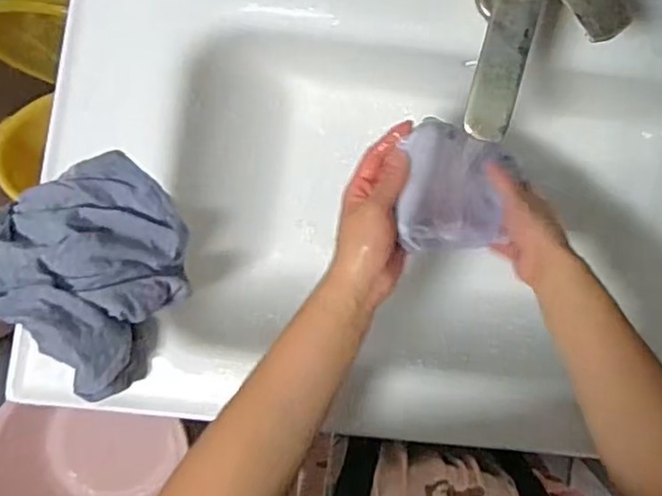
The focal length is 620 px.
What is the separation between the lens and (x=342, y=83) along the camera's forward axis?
717 mm

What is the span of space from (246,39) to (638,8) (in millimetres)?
400

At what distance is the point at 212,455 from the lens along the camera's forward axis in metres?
0.439

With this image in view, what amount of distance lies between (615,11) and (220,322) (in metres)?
0.491

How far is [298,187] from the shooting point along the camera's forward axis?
0.728m

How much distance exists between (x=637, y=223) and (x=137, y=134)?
57.1 centimetres

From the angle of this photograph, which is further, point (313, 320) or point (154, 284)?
point (154, 284)

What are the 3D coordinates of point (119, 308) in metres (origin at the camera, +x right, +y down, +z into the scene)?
(-0.175, 0.049, 0.564)

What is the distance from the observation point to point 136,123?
65.4 centimetres

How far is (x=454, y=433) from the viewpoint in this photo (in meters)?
0.589

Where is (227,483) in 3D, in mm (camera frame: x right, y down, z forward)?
(-63, 150, 429)

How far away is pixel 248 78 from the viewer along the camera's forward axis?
67.0cm

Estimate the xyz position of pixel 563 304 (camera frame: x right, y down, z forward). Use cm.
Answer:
(18.5, 4.5, 47.5)

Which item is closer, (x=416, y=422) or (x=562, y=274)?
(x=562, y=274)

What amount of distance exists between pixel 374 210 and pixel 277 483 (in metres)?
0.202

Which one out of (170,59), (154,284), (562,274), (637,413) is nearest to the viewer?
(637,413)

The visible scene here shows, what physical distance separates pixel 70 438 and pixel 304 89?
3.327 ft

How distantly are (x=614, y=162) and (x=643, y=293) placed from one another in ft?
0.530

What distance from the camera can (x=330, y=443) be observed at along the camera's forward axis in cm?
67.9

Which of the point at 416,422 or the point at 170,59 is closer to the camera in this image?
the point at 416,422

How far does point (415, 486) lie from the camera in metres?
0.519

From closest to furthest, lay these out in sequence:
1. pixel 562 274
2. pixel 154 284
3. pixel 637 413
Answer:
pixel 637 413 → pixel 562 274 → pixel 154 284

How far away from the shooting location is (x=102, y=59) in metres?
0.620
